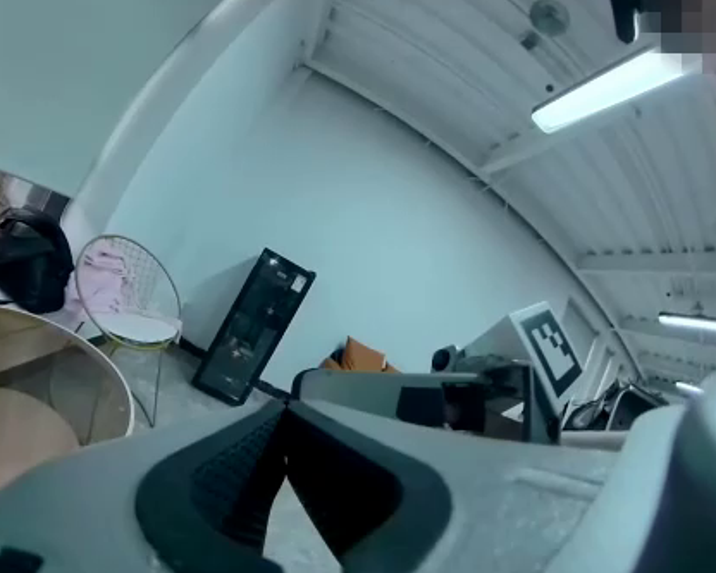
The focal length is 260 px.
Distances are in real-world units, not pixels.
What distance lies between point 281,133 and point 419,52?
1328mm

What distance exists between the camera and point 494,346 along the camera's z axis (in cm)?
17.0

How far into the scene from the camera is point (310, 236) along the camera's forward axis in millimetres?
2095

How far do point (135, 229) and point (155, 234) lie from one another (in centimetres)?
25.7

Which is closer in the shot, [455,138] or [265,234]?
[265,234]

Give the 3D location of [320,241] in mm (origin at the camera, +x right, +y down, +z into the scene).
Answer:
(-298, -373, 2130)

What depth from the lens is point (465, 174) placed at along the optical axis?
2680 millimetres

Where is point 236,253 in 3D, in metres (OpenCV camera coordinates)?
(-0.941, -0.259, 1.874)

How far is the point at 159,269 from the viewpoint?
1054 mm

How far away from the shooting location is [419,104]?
2.24m

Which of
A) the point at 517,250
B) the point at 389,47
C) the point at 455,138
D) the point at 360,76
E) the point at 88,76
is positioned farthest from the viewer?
the point at 517,250

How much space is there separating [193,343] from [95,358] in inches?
55.01

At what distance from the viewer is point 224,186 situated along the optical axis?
1.79 metres

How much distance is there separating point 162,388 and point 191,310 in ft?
2.39

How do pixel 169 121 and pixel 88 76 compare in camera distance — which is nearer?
pixel 88 76

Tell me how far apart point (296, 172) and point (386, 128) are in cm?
101.7

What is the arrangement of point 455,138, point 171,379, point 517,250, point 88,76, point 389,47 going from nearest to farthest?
point 88,76 < point 171,379 < point 389,47 < point 455,138 < point 517,250

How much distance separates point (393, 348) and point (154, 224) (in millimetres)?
2154

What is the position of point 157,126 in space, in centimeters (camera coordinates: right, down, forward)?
(-81.1, -70.0, 77.3)

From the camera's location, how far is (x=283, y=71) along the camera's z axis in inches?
67.67

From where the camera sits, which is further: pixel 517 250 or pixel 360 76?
pixel 517 250

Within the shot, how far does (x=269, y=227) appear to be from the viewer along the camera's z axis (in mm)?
1960

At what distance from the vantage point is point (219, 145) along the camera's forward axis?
1425mm
